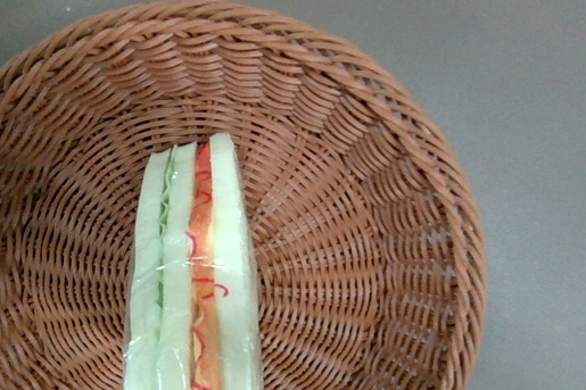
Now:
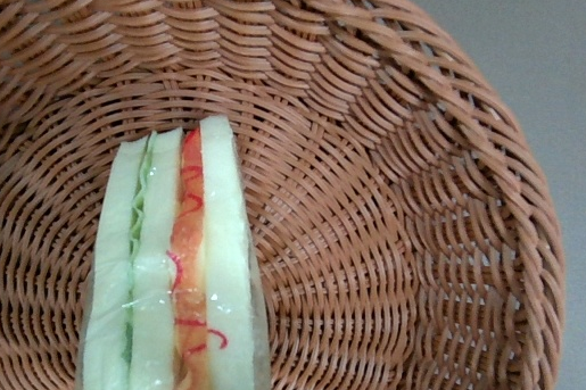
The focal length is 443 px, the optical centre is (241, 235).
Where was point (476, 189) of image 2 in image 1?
[417, 184]
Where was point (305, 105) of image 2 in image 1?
[291, 121]
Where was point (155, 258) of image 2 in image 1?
[178, 236]
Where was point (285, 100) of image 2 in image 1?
[275, 118]
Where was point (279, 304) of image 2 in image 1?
[273, 276]
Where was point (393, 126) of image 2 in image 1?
[356, 138]
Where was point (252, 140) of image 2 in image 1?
[250, 149]
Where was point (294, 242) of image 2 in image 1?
[283, 228]
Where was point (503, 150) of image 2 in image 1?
[435, 156]
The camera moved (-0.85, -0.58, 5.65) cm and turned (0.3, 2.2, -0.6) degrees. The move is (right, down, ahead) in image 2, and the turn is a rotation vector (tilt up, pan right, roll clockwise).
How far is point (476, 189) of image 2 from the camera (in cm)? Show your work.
Match in image 1: (417, 184)
Lens distortion: small
With the camera's turn undone = (417, 184) rotated by (-0.3, -2.2, 0.6) degrees = (398, 189)
Disparity in x = 398 - 476 = -78 px
Pixels from centre = 398 - 241 = 157 px
Depth = (focal length · move right - pixels from centre · move ahead) / disparity = (443 · (-0.85) - 157 · 5.65) / (-78) = (-376.55 - 887.05) / (-78) = -1263.6 / (-78) = 16.2 cm
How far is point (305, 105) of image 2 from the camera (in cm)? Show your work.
Match in image 1: (291, 121)
Lens distortion: small
With the camera's turn undone = (291, 121) rotated by (-0.3, -2.2, 0.6) degrees = (275, 124)
Disparity in x = 275 - 305 = -30 px
Pixels from centre = 275 - 241 = 34 px
Depth = (focal length · move right - pixels from centre · move ahead) / disparity = (443 · (-0.85) - 34 · 5.65) / (-30) = (-376.55 - 192.1) / (-30) = -568.65 / (-30) = 19.0 cm
